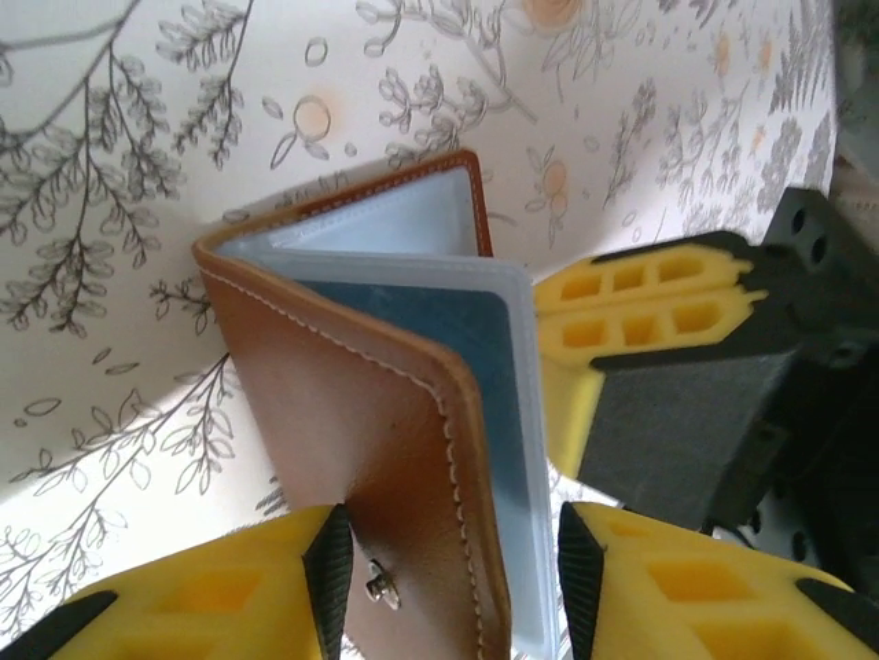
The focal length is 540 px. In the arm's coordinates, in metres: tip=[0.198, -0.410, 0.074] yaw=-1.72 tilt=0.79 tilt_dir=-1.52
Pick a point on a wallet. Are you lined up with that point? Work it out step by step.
Wallet: at (377, 329)
Going straight down, the gripper lands at: (288, 421)
Gap right in the picture ~ -0.014 m (as if seen from straight overhead; perspective puts the point's pixel right of the landing spot)
Gap up in the picture ~ 0.039 m
Picture right, in the arm's axes = (cos(yaw), sin(yaw)) = (cos(-1.72), sin(-1.72)) = (-0.149, -0.989)
Picture up, in the arm's axes = (-sin(yaw), cos(yaw)) = (0.989, -0.149)
Move = gap right * picture right + gap up * picture up = -0.014 * (-0.149, -0.989) + 0.039 * (0.989, -0.149) = (0.041, 0.008) m
Goal = tip + move = (0.198, -0.410) + (0.041, 0.008) = (0.239, -0.402) m
Length of the move = sqrt(0.041**2 + 0.008**2) = 0.042 m
Lined up (within 0.02 m)? 0.042 >= 0.02, so no
